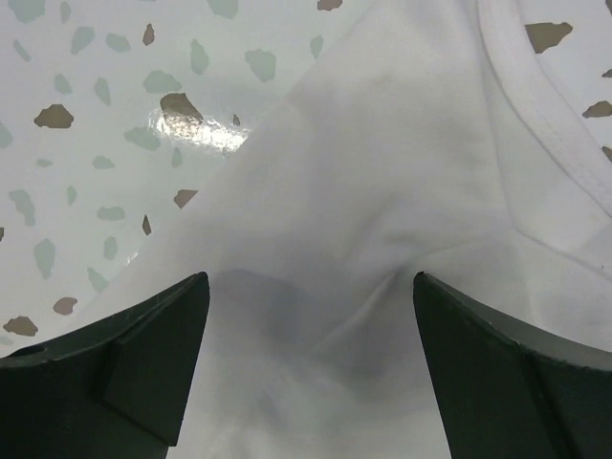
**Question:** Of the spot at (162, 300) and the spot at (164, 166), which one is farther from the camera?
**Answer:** spot at (164, 166)

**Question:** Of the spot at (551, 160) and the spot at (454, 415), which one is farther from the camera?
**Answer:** spot at (551, 160)

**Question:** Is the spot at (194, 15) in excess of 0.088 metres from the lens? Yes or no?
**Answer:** yes

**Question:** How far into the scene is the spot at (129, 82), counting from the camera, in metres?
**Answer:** 0.163

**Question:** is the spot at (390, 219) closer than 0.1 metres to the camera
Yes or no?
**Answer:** no

